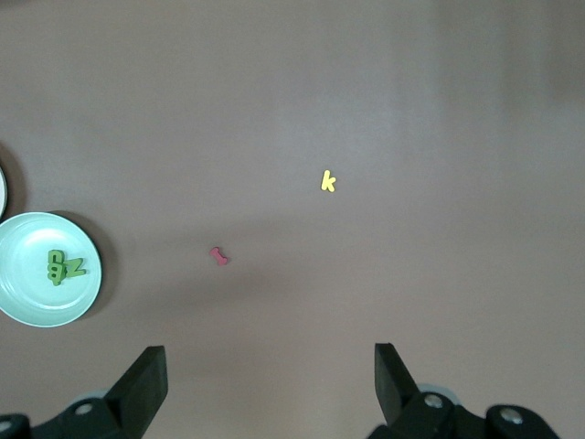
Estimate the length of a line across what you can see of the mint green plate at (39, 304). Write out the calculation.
Physical size ≈ 19.4 cm
Edges: (50, 214), (50, 326)
Size in the image = 326 - 214 = 112 px
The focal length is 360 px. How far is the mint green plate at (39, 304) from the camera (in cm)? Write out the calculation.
Depth = focal length · physical size / size in the image = 360 · 19.4 / 112 = 62.4 cm
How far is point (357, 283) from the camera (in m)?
0.629
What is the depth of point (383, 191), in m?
0.610
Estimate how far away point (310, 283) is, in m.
0.627
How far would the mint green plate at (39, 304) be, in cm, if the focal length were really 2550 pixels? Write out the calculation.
Depth = focal length · physical size / size in the image = 2550 · 19.4 / 112 = 441.7 cm
